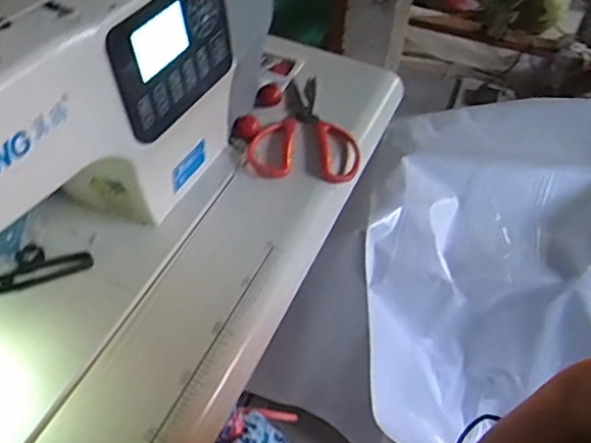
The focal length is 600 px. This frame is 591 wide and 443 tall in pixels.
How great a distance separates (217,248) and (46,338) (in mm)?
165

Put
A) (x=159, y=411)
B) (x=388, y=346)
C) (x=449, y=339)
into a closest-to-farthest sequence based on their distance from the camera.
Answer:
(x=159, y=411)
(x=388, y=346)
(x=449, y=339)

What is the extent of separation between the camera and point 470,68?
2.149 m

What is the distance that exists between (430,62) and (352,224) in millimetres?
1463

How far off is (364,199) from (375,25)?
1.021 metres

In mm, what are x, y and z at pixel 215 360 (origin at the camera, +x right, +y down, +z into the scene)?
(-67, 117, 506)

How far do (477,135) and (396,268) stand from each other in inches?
11.88

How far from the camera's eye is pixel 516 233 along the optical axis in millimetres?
895

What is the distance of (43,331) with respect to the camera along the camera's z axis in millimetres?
523

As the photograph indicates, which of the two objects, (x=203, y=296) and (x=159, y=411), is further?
(x=203, y=296)

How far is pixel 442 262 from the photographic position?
2.813ft

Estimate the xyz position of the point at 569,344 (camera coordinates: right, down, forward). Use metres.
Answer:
(0.405, 0.182, 0.874)

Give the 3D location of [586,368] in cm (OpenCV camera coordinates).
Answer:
(20.6, 10.5, 41.9)

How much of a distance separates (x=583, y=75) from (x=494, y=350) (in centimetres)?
132.7

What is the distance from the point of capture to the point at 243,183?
0.641m

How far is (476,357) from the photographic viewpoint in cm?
92.5

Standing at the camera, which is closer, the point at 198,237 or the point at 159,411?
the point at 159,411

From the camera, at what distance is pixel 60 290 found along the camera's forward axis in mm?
543

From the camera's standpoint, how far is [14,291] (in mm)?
540

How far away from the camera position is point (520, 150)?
96.5cm

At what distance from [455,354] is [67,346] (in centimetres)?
60.4

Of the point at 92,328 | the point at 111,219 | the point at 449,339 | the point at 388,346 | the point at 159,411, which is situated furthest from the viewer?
the point at 449,339

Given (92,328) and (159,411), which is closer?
(159,411)
